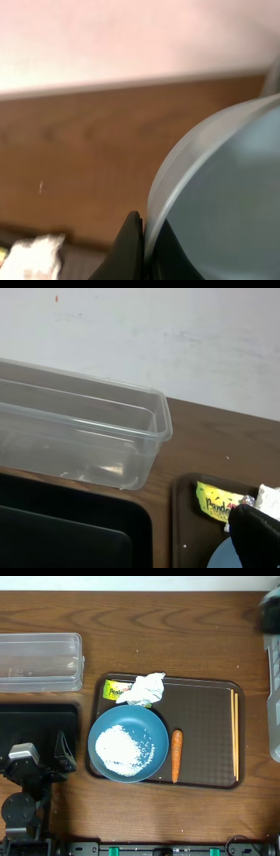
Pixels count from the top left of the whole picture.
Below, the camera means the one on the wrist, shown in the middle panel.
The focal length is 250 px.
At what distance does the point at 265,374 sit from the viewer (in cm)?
59.6

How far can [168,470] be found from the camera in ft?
1.28

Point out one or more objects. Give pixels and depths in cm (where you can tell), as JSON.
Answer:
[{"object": "clear tub", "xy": [37, 421]}, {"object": "black tray", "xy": [57, 491], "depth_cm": 25.4}]

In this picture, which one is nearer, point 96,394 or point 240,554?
point 240,554

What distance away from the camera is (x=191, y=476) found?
384 millimetres

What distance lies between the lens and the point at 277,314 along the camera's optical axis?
1.756 ft

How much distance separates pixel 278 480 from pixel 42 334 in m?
0.55

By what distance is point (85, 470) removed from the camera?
1.030 ft

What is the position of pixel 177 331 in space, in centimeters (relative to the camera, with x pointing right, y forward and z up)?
(7.7, 54.9, 20.6)

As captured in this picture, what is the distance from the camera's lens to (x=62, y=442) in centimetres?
28.6

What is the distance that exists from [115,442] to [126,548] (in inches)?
4.39

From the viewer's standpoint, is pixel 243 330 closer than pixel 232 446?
No

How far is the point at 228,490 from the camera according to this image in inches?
14.54

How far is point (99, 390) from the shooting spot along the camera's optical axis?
0.38 m

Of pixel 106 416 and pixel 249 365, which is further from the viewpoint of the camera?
pixel 249 365

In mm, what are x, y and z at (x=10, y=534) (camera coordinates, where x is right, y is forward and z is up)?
(-129, 237, -106)

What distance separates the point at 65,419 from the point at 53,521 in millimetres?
110

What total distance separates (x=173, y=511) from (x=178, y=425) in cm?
23.7
